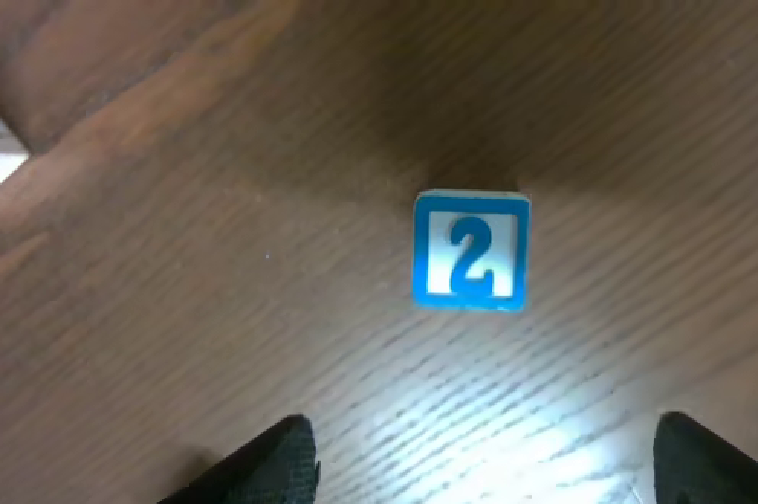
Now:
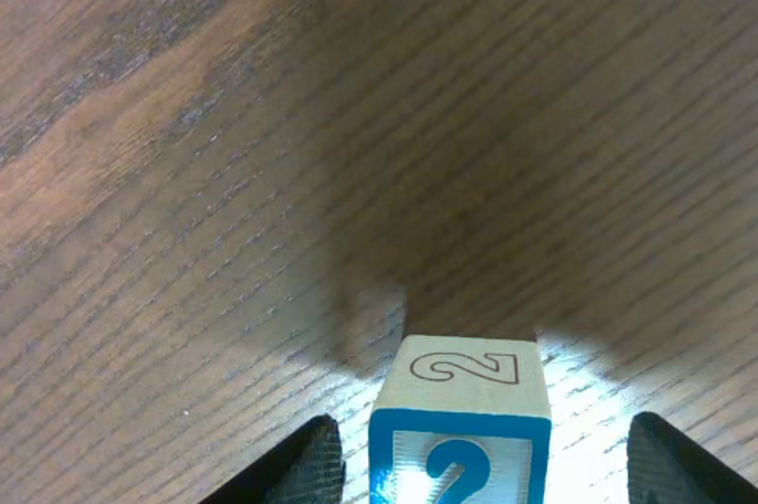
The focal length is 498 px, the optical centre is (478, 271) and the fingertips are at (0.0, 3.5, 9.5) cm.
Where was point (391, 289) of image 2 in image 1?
[419, 158]
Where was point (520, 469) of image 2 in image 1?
[511, 238]
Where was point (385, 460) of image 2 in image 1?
[425, 234]
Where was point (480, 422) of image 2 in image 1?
[484, 204]
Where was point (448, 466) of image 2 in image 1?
[464, 237]
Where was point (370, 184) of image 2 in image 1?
[406, 83]
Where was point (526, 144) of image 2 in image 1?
[509, 56]
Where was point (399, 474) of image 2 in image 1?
[433, 244]
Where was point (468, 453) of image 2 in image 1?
[477, 227]
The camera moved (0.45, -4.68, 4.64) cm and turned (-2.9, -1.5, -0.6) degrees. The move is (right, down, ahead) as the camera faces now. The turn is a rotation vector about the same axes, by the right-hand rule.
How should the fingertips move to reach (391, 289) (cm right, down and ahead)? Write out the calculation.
Match in image 1: (419, 158)
Lens distortion: small
Corrected for the turn = (419, 158) rotated by (2.9, 1.5, 0.6) degrees = (433, 131)
Shift in y = 131 - 289 = -158 px
Pixels from centre = 131 - 271 = -140 px
Depth = (focal length · move down - pixels from centre · move ahead) / shift = (498 · (-4.68) - (-140) · 4.64) / (-158) = (-2330.64 - (-649.6)) / (-158) = -1681.04 / (-158) = 10.6 cm
Right of the camera = (x - centre x) · depth / focal length = (391 - 478) · 10.6 / 498 = -1.9 cm
Down from the camera = (y - centre y) · depth / focal length = (289 - 271) · 10.6 / 498 = 0.4 cm
Offset = (right, down, depth) - fingertips = (-1.9, 0.4, 10.6) - (0.0, 3.5, 9.5) = (-1.9, -3.1, 1.1) cm
Would the fingertips close on that exact spot? no
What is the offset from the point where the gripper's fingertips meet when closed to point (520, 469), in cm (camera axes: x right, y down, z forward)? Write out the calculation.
Match in image 1: (511, 238)
Lens distortion: small
Corrected for the turn = (511, 238) rotated by (2.9, 1.5, 0.6) degrees = (525, 213)
Shift in y = 213 - 469 = -256 px
Pixels from centre = 213 - 271 = -58 px
Depth = (focal length · move down - pixels from centre · move ahead) / shift = (498 · (-4.68) - (-58) · 4.64) / (-256) = (-2330.64 - (-269.12)) / (-256) = -2061.52 / (-256) = 8.1 cm
Right of the camera = (x - centre x) · depth / focal length = (520 - 478) · 8.1 / 498 = 0.7 cm
Down from the camera = (y - centre y) · depth / focal length = (469 - 271) · 8.1 / 498 = 3.2 cm
Offset = (right, down, depth) - fingertips = (0.7, 3.2, 8.1) - (0.0, 3.5, 9.5) = (0.7, -0.3, -1.4) cm
Would the fingertips close on that exact spot? yes
